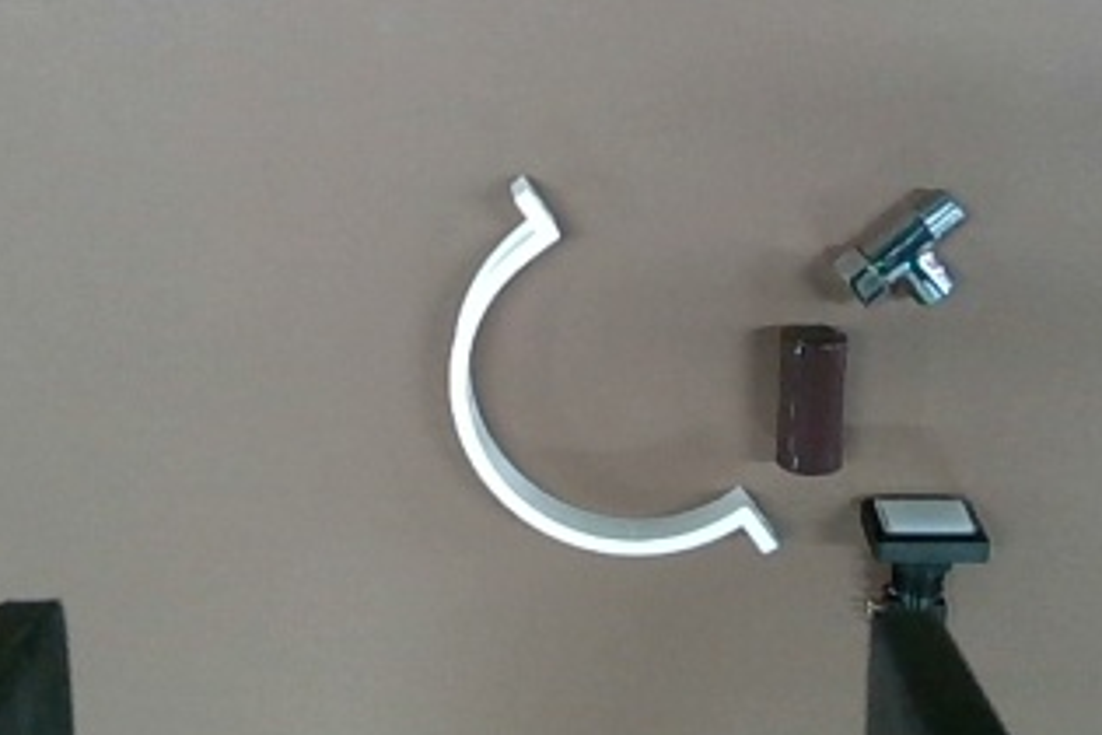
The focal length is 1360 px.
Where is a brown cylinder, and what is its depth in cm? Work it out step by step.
Position in the image: (809, 351)
Endpoints: (811, 327), (811, 474)
Size in the image = 474 - 327 = 147 px
Real size ≈ 6.5 cm
Distance = focal length × real size / size in the image = 1360 × 6.5 / 147 = 60.1 cm
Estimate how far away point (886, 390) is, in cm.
61.4
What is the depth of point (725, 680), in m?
0.640
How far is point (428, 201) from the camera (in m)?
0.596
